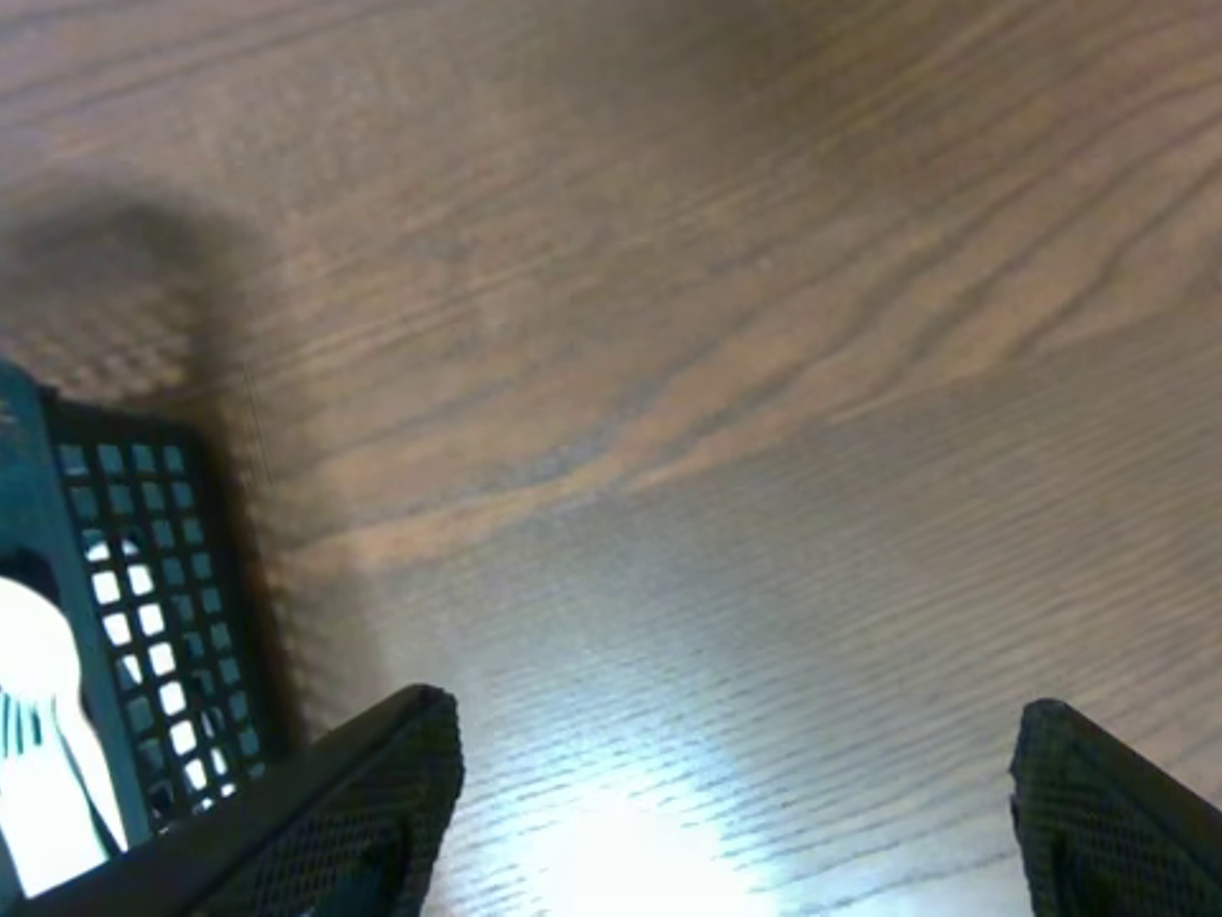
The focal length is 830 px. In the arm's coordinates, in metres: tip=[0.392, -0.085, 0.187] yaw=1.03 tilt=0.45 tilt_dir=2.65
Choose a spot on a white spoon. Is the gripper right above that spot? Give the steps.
White spoon: pixel (16, 625)
Going straight down, the gripper lands at: (747, 563)
Error right in the picture ~ -0.258 m
Error up in the picture ~ -0.022 m
Picture right, in the arm's axes = (cos(yaw), sin(yaw)) = (cos(1.03), sin(1.03)) = (0.515, 0.857)
Picture up, in the arm's axes = (-sin(yaw), cos(yaw)) = (-0.857, 0.515)
Move = error right * picture right + error up * picture up = -0.258 * (0.515, 0.857) + (-0.022) * (-0.857, 0.515) = (-0.114, -0.232) m
New position = tip + move = (0.392, -0.085) + (-0.114, -0.232) = (0.278, -0.317) m
Length of the move = sqrt((-0.114)**2 + (-0.232)**2) = 0.258 m
Lined up (within 0.02 m)? 0.258 >= 0.02, so no
